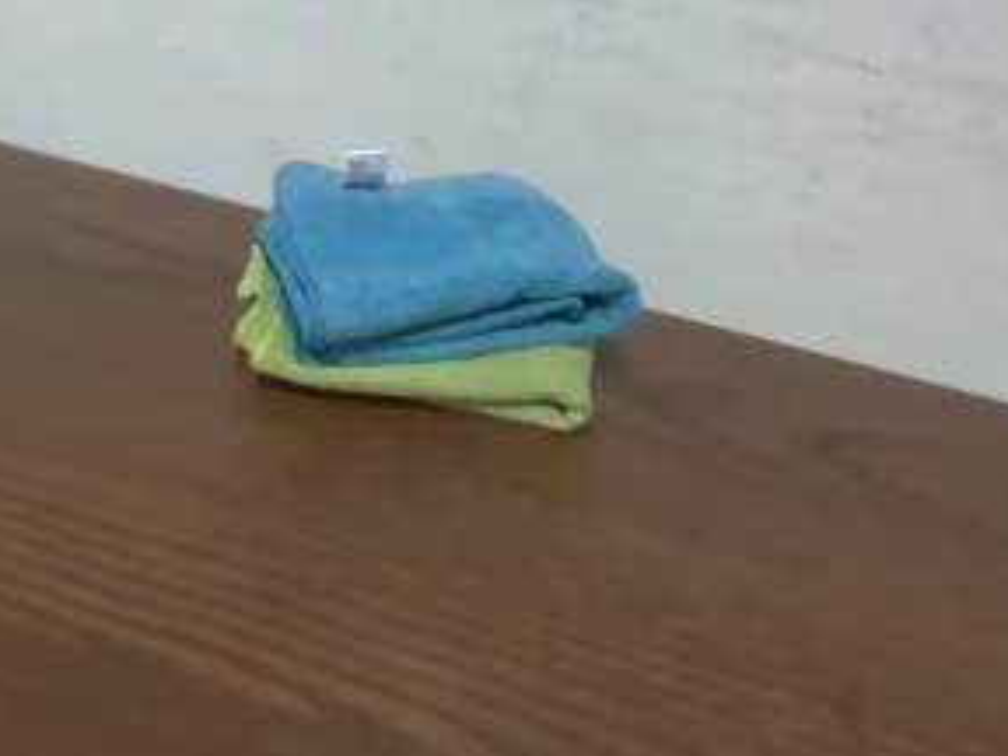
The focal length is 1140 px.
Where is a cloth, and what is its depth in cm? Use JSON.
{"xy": [435, 267], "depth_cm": 48.6}
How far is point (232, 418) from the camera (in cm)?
46.3
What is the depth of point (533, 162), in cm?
64.1
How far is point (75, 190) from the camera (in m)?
0.631
